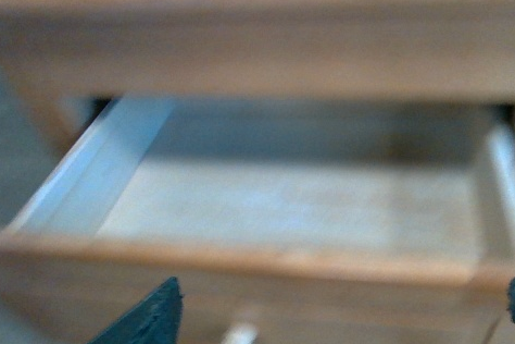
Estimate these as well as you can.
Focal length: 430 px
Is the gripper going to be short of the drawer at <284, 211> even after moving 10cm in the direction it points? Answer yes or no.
yes
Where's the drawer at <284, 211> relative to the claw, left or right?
left
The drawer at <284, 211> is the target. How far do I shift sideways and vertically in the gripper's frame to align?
left: 2.9cm, then down: 14.3cm
